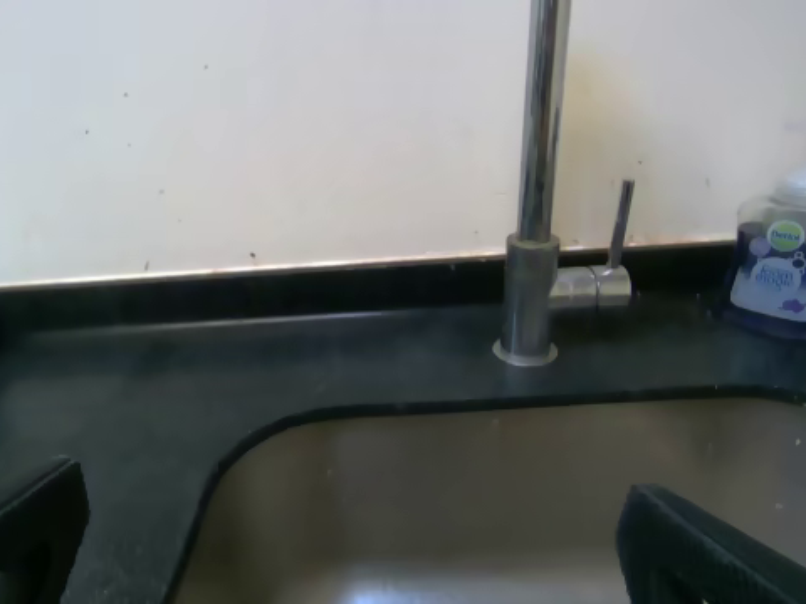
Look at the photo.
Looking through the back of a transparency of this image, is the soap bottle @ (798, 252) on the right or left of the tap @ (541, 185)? left
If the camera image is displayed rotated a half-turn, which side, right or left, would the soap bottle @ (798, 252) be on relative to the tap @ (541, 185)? left
